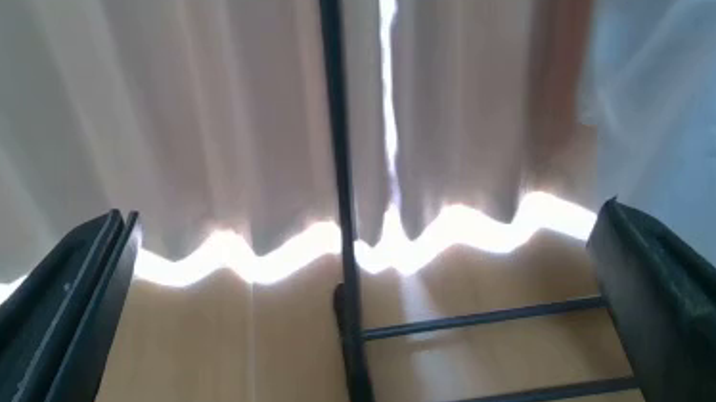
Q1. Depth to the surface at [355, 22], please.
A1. 35.9 in

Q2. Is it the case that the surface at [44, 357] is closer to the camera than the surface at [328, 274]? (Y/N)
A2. Y

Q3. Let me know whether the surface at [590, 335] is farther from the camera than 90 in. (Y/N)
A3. N

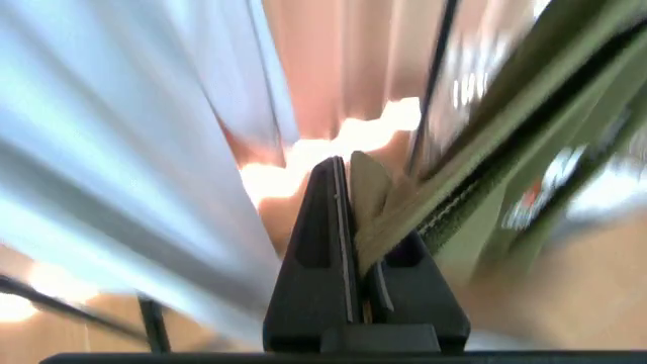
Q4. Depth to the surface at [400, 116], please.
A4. 45.1 in

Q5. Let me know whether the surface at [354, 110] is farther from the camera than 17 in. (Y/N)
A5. Y

